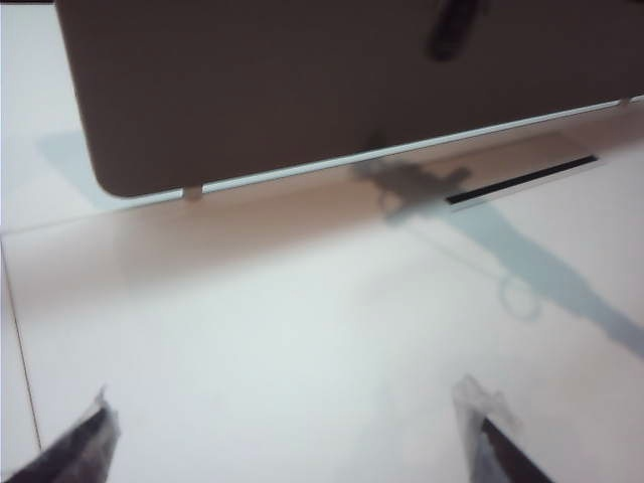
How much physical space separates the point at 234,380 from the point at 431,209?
0.362m

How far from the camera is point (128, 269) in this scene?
0.464 m

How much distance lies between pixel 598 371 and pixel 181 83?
506mm

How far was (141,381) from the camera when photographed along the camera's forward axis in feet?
1.241

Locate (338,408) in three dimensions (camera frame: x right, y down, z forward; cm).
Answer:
(0.7, 14.0, 38.9)

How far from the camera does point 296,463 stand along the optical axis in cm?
35.0

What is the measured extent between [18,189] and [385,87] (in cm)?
45.7

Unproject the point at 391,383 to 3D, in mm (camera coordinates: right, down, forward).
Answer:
(56, 128, 414)

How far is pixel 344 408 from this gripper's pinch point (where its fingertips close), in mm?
313

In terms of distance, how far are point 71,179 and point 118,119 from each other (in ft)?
0.527

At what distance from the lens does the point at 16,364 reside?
0.372 metres

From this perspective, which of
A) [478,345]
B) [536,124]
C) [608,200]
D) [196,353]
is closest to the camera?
[196,353]

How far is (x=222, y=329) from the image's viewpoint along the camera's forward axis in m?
0.429

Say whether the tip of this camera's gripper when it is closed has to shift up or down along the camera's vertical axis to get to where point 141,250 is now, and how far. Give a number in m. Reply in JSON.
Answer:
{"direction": "up", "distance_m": 0.030}

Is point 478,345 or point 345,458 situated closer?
point 345,458

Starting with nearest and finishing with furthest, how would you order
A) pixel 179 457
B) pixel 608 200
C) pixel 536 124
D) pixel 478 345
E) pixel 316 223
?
1. pixel 179 457
2. pixel 478 345
3. pixel 316 223
4. pixel 608 200
5. pixel 536 124

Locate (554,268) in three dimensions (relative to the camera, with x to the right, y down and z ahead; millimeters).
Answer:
(281, 32, 576)

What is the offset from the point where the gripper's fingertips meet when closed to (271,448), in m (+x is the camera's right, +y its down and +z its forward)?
(-0.037, 0.121, 0.260)

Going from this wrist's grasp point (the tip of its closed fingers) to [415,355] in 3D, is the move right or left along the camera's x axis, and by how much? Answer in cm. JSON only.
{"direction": "right", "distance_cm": 9.1}

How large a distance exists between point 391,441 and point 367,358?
7.8 centimetres

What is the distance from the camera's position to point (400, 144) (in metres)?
0.694

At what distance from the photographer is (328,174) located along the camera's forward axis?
652mm

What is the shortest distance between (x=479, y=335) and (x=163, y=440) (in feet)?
1.025

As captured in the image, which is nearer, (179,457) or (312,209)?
(179,457)

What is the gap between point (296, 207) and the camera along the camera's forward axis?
0.582m

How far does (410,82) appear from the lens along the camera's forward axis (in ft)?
2.022
